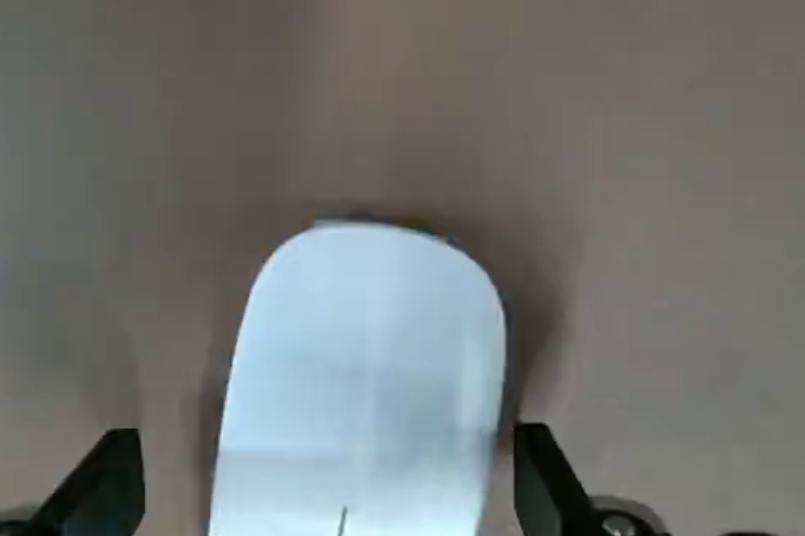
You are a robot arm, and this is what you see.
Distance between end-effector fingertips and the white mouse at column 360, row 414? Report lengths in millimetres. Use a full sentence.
Distance from the claw tips to the white mouse at column 360, row 414 is estimated at 27 millimetres.
